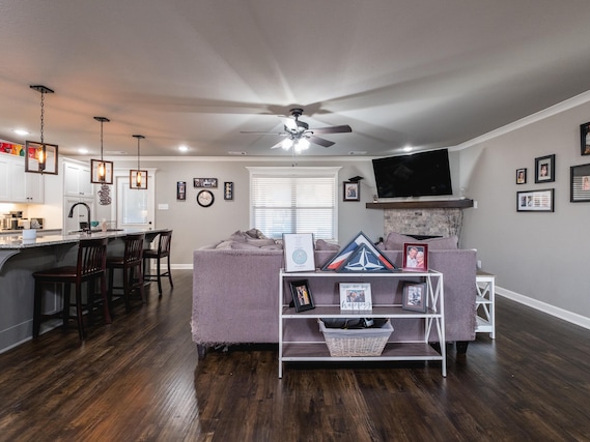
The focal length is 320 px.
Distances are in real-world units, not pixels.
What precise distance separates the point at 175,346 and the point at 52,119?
347 centimetres

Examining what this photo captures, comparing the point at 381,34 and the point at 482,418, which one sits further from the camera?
the point at 381,34

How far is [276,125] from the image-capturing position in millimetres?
4407

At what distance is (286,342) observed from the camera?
2.64 meters

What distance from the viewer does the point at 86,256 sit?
9.99ft

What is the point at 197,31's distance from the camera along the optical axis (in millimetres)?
2181

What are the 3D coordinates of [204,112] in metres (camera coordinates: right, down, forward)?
(-1.10, -1.33, 3.82)

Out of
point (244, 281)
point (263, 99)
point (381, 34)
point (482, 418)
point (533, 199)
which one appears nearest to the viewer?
point (482, 418)

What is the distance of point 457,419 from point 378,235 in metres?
5.12

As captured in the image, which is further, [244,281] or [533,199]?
[533,199]

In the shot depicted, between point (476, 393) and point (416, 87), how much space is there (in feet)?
8.78

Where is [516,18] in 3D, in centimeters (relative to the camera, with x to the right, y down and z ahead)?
(143, -131, 206)

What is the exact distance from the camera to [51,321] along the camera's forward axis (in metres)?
3.20

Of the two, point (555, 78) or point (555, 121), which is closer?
point (555, 78)

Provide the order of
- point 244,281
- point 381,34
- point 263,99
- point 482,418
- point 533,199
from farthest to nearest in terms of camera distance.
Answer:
point 533,199
point 263,99
point 244,281
point 381,34
point 482,418

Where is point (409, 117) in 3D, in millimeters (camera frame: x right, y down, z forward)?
(1471, -1339, 4093)

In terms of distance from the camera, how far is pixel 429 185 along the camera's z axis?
593cm

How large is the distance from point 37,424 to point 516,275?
5273mm

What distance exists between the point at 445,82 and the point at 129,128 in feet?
13.6

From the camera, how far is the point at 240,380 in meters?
2.28

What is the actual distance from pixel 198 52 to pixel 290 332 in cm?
237

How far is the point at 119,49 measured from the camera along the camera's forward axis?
2.39m

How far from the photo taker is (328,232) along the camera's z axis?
22.4 ft
